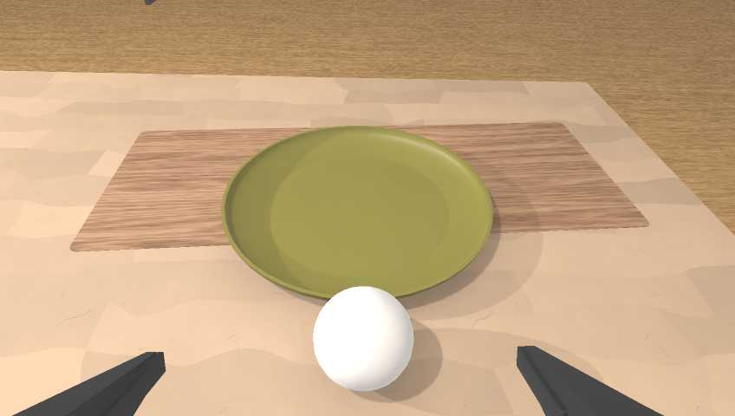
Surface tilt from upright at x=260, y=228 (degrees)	78
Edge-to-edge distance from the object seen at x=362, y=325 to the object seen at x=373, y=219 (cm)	0.7
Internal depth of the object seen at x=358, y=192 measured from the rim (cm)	1.9
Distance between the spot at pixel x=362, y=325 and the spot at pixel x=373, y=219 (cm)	17.3
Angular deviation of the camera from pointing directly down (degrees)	49
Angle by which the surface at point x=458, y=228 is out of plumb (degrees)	77
